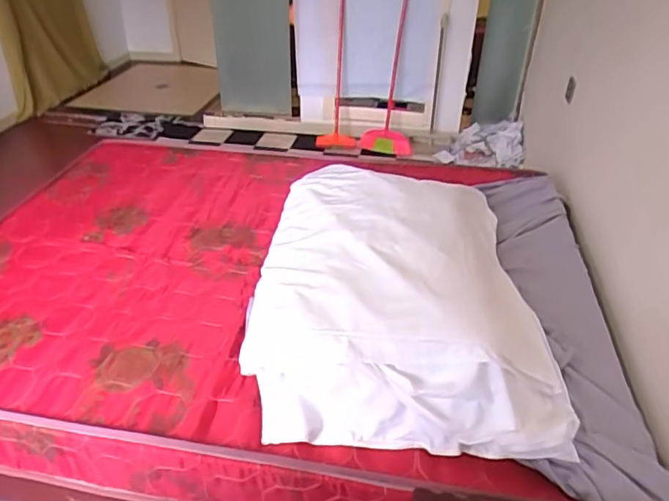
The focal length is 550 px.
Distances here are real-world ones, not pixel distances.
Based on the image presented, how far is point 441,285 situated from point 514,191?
2.804 ft

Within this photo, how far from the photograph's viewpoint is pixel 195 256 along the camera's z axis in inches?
67.58

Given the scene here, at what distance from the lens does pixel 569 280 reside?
156.1cm

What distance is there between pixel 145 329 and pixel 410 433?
2.476 feet

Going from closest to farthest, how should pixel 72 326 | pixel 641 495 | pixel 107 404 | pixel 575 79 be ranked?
pixel 641 495, pixel 107 404, pixel 72 326, pixel 575 79

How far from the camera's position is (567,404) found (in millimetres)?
1196

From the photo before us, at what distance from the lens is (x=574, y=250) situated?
1692mm

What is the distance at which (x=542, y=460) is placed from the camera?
3.468ft

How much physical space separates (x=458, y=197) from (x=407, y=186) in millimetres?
162

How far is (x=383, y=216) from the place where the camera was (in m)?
1.407

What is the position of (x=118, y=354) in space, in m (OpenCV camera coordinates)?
(-0.521, 0.251, 1.287)

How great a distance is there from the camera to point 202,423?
1174mm

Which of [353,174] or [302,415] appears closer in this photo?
[302,415]

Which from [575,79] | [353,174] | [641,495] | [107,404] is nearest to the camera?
[641,495]

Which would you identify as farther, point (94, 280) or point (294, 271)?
point (94, 280)

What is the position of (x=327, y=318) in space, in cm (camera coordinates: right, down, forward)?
(-1.6, 14.7, 117.4)

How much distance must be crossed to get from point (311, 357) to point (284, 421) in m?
0.156

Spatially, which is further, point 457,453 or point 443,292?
point 443,292

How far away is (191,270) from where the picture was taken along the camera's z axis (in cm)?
167.9

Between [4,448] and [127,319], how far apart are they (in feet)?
1.359

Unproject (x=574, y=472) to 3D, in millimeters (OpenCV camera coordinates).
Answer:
(450, 419, 1051)

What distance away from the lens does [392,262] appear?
1.295m

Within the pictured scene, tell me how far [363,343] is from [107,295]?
0.843m
